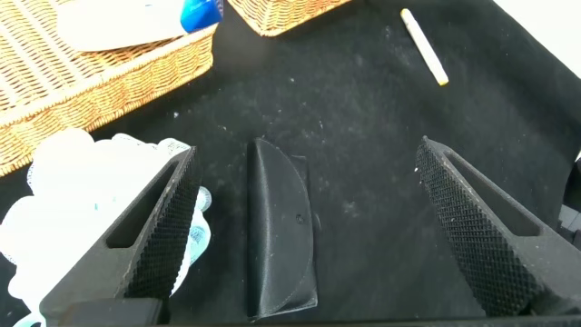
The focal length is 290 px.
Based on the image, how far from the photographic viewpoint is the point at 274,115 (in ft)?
1.214

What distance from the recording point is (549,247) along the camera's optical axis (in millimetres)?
74

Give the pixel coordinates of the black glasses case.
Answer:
(282, 237)

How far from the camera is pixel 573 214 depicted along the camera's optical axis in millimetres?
462

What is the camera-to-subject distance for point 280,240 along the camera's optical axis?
0.898 feet

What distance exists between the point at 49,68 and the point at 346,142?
347mm

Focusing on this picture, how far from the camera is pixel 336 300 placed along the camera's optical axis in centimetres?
30.0

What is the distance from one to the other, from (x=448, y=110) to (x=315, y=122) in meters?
0.233

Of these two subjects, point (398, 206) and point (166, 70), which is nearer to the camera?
point (166, 70)

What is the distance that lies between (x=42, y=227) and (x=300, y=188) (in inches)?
8.39

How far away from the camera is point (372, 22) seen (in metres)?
0.494

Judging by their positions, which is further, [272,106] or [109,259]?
[272,106]

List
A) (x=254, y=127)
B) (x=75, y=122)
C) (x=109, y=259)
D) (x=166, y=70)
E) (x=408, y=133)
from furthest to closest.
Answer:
1. (x=408, y=133)
2. (x=254, y=127)
3. (x=166, y=70)
4. (x=75, y=122)
5. (x=109, y=259)

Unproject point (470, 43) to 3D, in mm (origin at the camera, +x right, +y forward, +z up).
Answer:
(348, 544, 223)

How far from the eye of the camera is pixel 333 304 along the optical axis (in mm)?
297

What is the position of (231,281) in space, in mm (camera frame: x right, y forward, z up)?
(-52, 281, -114)

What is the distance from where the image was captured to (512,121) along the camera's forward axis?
0.486 metres

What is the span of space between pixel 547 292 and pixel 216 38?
1.349 feet
